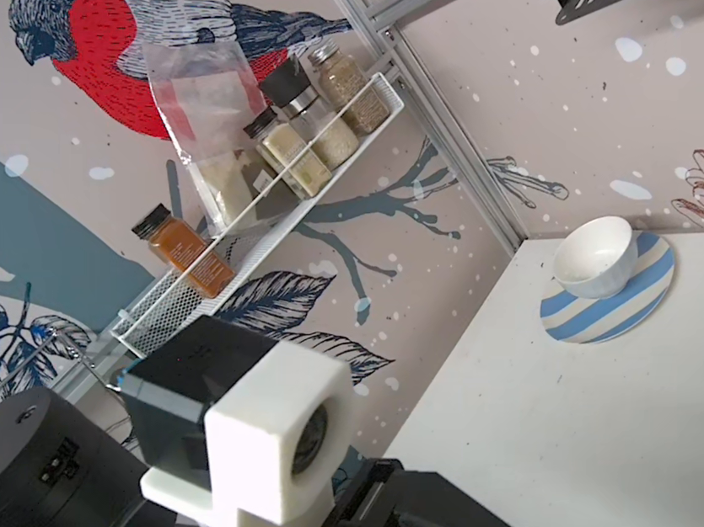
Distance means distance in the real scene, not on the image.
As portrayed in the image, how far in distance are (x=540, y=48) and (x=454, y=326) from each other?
45.0 centimetres

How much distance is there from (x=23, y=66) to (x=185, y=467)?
27.04 inches

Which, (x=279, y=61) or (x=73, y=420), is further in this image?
(x=279, y=61)

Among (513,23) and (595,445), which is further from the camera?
(513,23)

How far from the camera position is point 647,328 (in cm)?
63.9

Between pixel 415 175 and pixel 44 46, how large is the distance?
48.5cm

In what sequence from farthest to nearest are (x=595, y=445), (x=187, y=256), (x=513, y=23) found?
(x=513, y=23)
(x=187, y=256)
(x=595, y=445)

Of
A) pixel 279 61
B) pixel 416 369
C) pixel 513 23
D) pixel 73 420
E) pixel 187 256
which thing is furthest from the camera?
pixel 416 369

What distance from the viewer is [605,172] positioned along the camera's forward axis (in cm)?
79.6

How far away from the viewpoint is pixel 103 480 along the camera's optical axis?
0.207m

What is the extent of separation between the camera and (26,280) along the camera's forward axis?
28.68 inches

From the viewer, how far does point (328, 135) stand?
766 millimetres

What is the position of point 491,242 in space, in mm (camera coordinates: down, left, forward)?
(-37, -262, 1026)

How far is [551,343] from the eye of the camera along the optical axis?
2.436 feet

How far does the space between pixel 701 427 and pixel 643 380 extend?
0.096 m

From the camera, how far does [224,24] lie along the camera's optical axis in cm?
81.6

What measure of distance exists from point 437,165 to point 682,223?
408mm

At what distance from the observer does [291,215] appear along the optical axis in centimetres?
76.0

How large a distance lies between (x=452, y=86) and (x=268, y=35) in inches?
10.65

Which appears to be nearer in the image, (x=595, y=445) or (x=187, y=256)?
(x=595, y=445)

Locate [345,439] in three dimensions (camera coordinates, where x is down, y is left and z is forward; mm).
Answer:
(46, 1, 159)

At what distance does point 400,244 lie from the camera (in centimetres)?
93.9

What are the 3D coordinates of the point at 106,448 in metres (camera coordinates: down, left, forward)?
(0.059, 0.079, 0.212)
